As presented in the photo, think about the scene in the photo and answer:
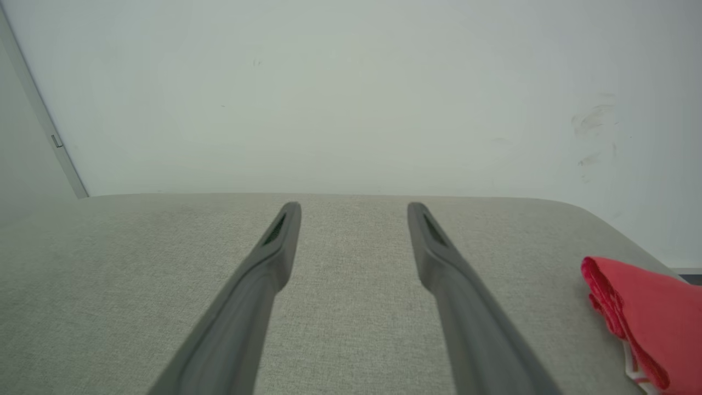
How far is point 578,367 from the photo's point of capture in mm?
204

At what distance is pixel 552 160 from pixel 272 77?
0.67 m

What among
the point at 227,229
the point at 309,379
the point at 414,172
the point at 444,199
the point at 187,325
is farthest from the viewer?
the point at 414,172

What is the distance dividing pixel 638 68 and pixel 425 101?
16.80 inches

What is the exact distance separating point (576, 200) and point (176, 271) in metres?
0.82

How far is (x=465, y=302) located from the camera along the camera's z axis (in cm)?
7.1

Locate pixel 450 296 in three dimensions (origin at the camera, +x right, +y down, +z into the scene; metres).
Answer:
(0.028, 0.028, 0.074)

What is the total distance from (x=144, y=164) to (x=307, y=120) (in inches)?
20.03

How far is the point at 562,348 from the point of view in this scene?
0.22 m

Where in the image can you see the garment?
[647,323]

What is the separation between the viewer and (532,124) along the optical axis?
1.896ft

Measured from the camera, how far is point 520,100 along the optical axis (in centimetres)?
56.1

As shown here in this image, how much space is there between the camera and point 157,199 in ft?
1.79

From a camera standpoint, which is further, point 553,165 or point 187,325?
point 553,165

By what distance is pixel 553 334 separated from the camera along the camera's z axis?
23.0 centimetres

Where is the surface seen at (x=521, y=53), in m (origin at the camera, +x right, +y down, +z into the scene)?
(0.345, -0.284, 0.527)

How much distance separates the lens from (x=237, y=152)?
699 mm
